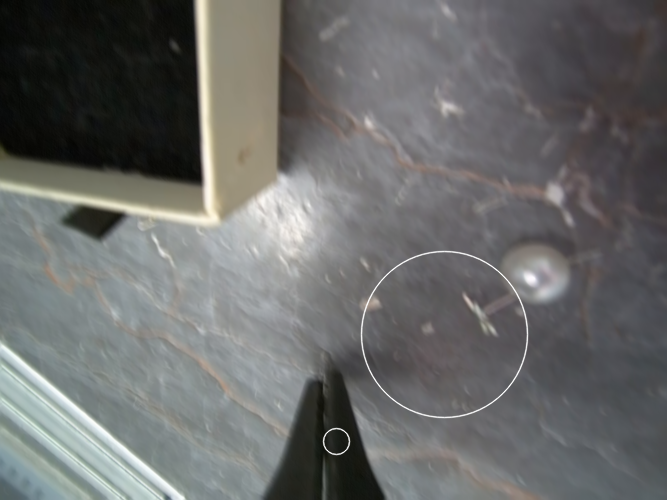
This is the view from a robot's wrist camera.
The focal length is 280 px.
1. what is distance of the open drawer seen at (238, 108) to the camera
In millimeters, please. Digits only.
51
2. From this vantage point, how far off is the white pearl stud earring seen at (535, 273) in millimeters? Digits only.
68
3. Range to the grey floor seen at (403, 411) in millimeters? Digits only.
104
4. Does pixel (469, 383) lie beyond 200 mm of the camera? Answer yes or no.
No.
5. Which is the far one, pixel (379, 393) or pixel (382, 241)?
pixel (379, 393)
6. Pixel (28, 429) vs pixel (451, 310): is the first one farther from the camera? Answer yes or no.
Yes.
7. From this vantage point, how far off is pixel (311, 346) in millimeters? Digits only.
101
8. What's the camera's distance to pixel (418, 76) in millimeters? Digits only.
66
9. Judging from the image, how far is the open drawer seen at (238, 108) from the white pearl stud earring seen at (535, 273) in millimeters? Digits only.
73
